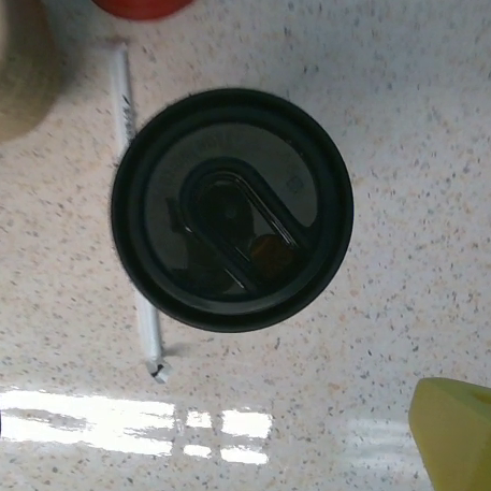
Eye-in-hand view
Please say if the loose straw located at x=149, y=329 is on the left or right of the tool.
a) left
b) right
a
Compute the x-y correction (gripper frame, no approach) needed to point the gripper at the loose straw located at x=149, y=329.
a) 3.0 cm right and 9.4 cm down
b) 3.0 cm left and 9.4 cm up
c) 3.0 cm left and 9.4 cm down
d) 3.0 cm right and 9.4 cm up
c
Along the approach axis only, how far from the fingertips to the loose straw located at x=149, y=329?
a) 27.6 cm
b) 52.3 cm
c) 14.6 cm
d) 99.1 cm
c
